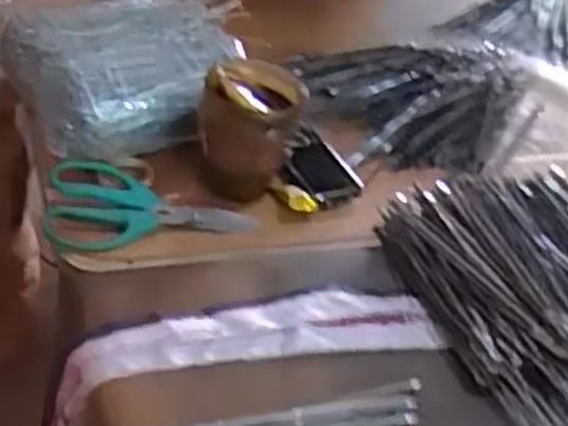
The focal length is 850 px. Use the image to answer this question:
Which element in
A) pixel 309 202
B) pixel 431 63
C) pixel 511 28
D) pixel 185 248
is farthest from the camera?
pixel 511 28

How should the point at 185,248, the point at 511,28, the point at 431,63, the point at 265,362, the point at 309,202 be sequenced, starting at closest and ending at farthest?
the point at 265,362, the point at 185,248, the point at 309,202, the point at 431,63, the point at 511,28

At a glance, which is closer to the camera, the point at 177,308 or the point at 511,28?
the point at 177,308

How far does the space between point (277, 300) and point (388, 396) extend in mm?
105

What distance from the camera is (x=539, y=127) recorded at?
3.171ft

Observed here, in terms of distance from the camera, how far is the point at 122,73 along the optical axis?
0.739 meters

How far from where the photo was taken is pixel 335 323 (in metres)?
0.665

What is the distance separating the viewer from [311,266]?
2.303ft

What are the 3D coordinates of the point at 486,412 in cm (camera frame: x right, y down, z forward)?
(13.8, 13.9, 63.8)

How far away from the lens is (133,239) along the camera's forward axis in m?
0.696

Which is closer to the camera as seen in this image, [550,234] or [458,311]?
[458,311]

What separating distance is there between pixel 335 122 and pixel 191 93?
0.581ft

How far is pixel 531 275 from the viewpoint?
27.62 inches

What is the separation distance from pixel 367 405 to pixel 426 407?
0.045 m

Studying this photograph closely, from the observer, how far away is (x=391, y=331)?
0.674 meters

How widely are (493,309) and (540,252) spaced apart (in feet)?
0.304

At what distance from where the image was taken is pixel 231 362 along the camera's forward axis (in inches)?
24.48

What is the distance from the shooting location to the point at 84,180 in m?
0.712

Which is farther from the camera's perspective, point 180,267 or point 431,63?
point 431,63

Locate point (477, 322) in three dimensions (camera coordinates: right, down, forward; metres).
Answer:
(0.138, 0.079, 0.666)

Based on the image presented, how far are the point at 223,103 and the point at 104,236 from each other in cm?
14.8

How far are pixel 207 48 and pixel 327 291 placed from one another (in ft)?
0.847

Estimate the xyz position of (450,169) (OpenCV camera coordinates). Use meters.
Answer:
(0.159, -0.044, 0.873)
